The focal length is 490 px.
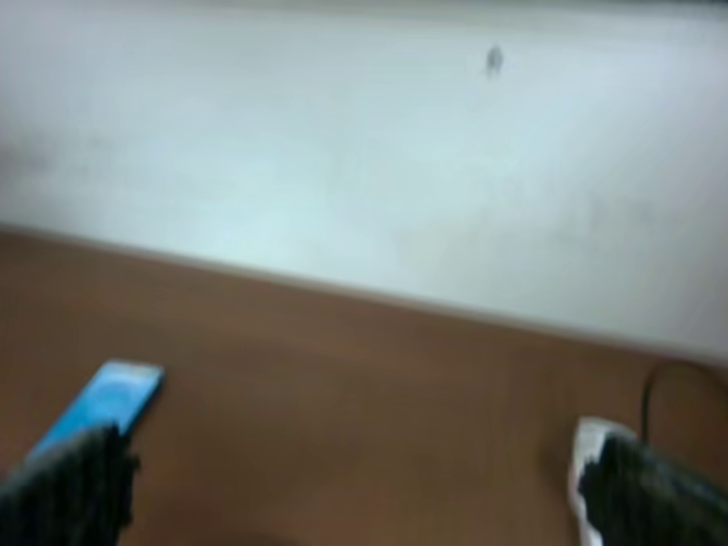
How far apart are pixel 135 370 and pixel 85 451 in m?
0.521

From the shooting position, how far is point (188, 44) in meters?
0.598

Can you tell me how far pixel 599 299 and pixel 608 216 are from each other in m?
0.124

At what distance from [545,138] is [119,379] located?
0.544 metres

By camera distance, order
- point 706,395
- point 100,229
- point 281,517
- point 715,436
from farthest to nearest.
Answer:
point 100,229 > point 706,395 > point 715,436 > point 281,517

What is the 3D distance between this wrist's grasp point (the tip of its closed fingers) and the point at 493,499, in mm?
414

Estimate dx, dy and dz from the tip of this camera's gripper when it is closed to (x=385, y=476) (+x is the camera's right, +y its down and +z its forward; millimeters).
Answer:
(21, 158, 370)

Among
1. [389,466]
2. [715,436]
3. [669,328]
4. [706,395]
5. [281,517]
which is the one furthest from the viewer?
[669,328]

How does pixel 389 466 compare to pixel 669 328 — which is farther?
pixel 669 328

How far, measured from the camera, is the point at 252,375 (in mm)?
562

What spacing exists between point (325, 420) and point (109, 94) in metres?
0.522

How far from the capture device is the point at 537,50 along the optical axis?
1.668 ft

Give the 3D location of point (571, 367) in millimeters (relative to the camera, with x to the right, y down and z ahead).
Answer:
(251, 115, 595)

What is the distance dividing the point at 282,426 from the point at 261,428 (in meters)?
0.021

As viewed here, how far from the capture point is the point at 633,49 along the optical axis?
1.597 ft

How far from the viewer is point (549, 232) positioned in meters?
0.618

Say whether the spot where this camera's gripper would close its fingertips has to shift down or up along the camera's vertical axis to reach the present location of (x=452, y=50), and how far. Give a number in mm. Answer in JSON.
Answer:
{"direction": "up", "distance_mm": 274}

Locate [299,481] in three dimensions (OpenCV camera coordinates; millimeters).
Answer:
(-60, 194, 458)

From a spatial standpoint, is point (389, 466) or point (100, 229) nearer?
point (389, 466)

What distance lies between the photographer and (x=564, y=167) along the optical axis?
56.9 centimetres

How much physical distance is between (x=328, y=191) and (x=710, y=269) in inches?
19.10

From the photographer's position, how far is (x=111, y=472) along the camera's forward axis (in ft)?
0.291

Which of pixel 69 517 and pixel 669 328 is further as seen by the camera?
pixel 669 328

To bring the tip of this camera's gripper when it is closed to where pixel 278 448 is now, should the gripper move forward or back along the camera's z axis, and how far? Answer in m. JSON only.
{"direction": "forward", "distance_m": 0.391}

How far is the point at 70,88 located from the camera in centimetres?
67.3

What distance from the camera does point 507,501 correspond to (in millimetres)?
451

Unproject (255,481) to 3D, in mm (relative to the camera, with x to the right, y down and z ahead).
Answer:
(-100, 193, 456)
